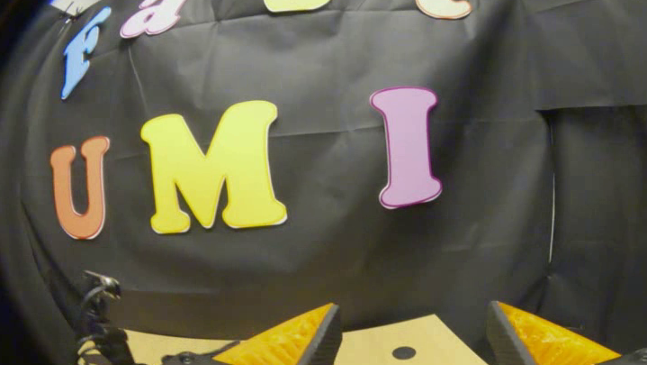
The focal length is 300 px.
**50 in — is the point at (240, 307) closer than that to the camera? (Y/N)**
Y.

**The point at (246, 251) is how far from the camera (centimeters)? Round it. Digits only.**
67

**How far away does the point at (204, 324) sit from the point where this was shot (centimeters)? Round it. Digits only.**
67

